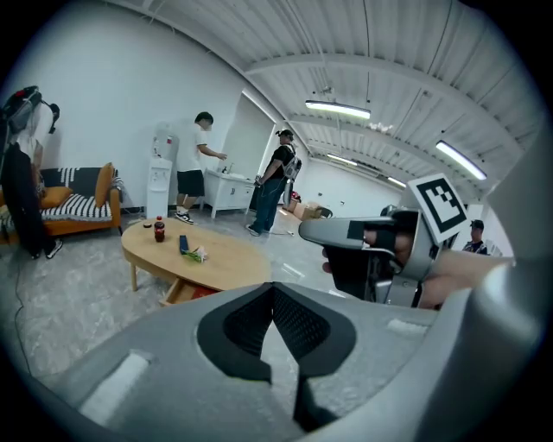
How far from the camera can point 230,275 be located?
658mm

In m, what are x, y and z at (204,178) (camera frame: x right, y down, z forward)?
(-1.311, -0.784, 2.223)

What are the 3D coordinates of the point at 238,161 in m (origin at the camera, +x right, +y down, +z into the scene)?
(-0.832, -1.390, 2.865)

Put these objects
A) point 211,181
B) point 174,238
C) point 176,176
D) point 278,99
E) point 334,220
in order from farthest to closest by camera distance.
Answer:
point 278,99 > point 211,181 > point 176,176 > point 174,238 > point 334,220

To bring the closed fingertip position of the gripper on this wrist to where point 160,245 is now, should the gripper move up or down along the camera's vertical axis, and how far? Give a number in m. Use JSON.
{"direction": "down", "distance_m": 0.101}

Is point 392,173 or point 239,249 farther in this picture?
point 392,173

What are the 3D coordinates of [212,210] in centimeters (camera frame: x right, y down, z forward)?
(-107.9, -17.2, 217.6)

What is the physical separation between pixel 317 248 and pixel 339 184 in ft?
11.59

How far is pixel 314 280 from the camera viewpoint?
155.7 cm

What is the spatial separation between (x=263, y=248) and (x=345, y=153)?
454.1 cm

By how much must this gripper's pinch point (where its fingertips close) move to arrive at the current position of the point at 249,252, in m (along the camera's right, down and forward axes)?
(-0.189, 0.183, 0.812)

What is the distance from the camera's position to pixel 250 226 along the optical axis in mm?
2301

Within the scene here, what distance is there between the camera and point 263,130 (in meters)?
3.12

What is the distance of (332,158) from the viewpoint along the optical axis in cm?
478.5

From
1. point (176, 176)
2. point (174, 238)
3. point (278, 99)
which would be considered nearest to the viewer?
point (174, 238)

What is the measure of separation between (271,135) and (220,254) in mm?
3782

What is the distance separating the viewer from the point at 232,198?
243.7 centimetres

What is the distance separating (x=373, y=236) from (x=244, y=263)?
2.558 ft

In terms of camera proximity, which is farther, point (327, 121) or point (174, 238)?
point (327, 121)

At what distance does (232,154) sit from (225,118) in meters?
0.76

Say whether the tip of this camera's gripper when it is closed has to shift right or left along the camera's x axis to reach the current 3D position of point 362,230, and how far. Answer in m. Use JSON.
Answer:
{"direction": "right", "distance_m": 0.080}

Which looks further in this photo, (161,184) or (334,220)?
(161,184)

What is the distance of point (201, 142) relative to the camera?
4.914 ft

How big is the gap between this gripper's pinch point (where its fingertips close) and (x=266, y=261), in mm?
824

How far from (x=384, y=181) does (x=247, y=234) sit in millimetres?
5406

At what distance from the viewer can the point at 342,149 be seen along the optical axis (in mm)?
4150

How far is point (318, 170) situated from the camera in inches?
200.78
